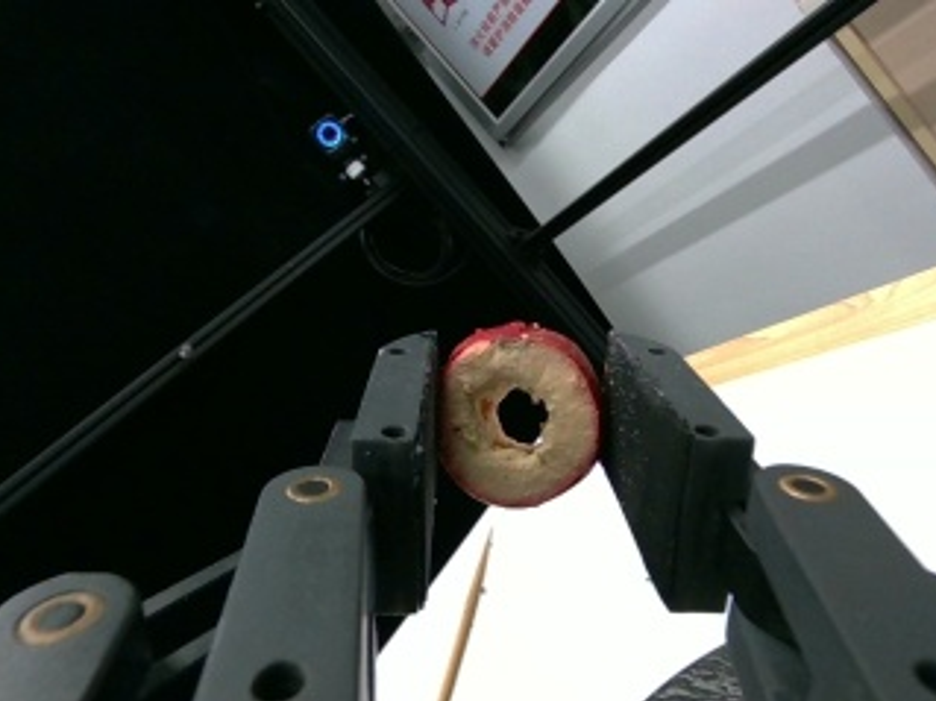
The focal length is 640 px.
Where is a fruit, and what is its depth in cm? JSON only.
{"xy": [512, 470], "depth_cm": 10.5}
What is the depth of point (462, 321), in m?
1.526
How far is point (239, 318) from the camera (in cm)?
126.5
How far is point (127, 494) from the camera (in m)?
1.126
